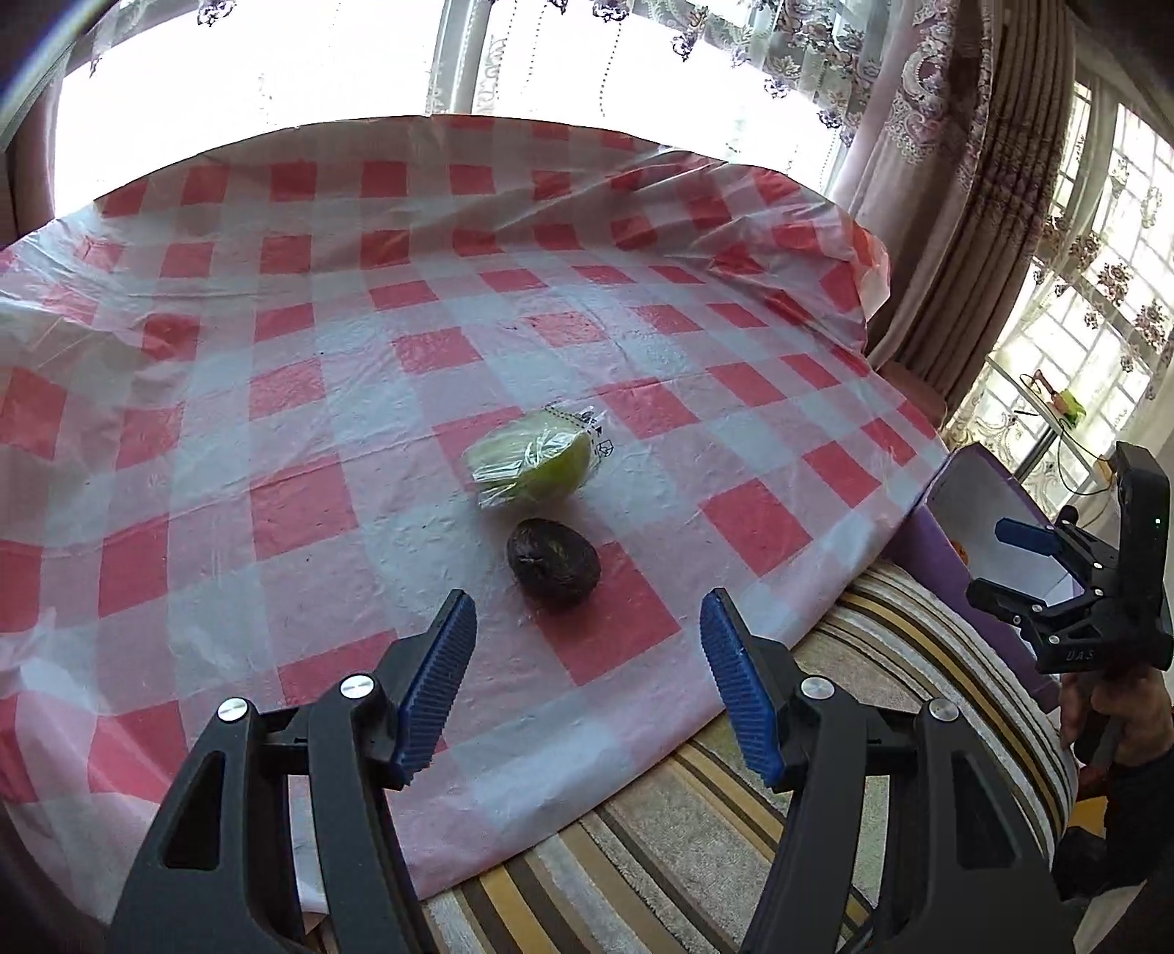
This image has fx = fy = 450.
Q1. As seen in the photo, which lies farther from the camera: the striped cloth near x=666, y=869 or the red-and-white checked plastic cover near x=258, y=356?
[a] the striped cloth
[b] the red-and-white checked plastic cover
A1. b

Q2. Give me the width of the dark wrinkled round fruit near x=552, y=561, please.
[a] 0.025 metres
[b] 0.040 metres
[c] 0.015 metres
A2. b

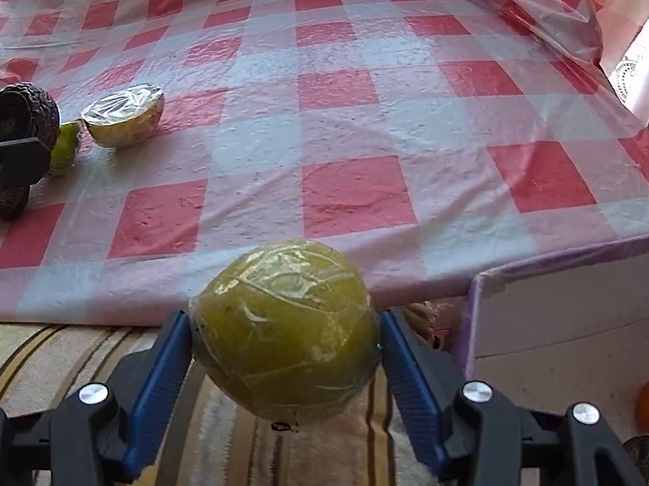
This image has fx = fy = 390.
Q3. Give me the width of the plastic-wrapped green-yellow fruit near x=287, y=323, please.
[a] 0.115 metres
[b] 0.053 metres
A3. b

